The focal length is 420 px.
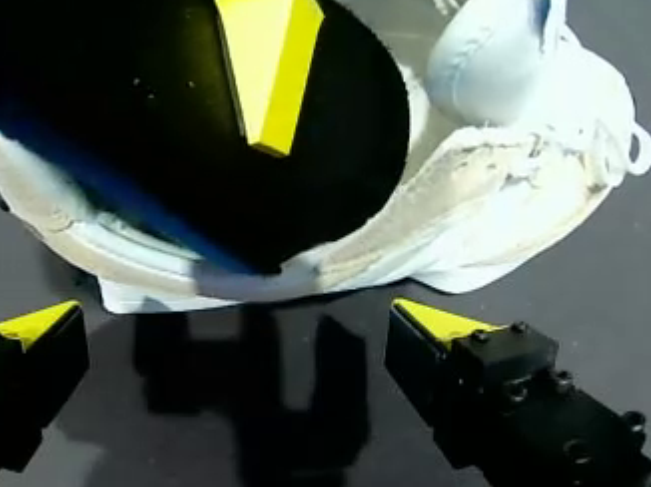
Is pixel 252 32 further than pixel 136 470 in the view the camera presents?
No

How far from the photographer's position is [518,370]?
0.078m

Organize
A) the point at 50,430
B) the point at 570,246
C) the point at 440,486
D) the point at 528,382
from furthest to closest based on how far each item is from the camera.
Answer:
the point at 570,246, the point at 440,486, the point at 50,430, the point at 528,382

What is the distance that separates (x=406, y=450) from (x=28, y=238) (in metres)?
0.206

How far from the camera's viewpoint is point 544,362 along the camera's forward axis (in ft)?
0.262

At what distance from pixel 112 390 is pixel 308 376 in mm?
87

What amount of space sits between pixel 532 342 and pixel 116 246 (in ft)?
0.324

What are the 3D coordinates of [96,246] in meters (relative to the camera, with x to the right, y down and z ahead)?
(-0.055, 0.002, 0.093)

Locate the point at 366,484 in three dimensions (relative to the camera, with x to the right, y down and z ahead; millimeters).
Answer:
(25, 114, 177)

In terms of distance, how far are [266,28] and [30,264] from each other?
16.4 centimetres

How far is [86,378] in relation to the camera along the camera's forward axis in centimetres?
16.3

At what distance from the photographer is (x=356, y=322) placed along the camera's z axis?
18.9 centimetres

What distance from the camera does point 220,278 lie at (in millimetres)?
109

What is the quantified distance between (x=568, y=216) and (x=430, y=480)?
0.445ft

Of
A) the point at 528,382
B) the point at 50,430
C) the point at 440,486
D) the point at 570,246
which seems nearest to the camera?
the point at 528,382

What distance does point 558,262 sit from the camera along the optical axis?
0.211 metres

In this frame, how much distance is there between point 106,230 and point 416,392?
0.298 feet

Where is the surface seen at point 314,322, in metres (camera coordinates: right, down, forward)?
(-0.004, 0.035, 0.186)

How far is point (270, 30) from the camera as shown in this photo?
3.17 inches

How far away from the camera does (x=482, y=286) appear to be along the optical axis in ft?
0.661

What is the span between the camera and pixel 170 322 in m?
0.175

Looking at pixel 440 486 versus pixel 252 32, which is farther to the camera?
pixel 440 486

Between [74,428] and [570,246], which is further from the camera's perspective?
[570,246]
